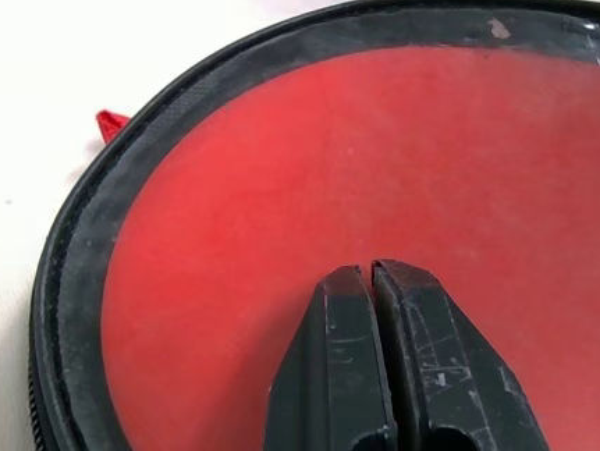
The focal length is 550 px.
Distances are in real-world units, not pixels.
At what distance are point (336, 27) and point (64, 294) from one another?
0.108 m

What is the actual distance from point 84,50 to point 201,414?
0.175 meters

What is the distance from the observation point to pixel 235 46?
155mm

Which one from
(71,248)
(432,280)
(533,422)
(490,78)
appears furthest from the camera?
(490,78)

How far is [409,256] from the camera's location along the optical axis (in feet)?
0.392

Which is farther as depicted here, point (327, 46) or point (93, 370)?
point (327, 46)

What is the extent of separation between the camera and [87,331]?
105 mm

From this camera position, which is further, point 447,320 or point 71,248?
point 71,248

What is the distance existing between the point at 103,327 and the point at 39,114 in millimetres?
117

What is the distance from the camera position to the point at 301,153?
0.472ft

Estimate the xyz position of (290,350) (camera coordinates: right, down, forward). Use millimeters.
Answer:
(-1, 18, 77)

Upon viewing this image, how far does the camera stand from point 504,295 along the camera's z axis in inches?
4.41

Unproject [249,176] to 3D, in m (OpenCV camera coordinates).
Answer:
(-0.013, -0.013, 0.140)

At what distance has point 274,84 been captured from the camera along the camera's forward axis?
0.151 metres

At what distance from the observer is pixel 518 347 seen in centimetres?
10.4

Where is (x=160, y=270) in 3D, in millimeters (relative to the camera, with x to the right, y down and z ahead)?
(-30, 10, 119)

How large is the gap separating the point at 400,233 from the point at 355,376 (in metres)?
0.063

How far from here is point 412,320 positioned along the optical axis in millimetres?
73

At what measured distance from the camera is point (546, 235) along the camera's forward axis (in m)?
0.122

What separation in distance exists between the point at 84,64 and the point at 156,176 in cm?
10.6

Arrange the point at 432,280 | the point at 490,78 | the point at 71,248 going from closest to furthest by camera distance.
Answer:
1. the point at 432,280
2. the point at 71,248
3. the point at 490,78

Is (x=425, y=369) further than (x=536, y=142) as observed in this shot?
No

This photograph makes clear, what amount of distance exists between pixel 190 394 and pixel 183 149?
66mm
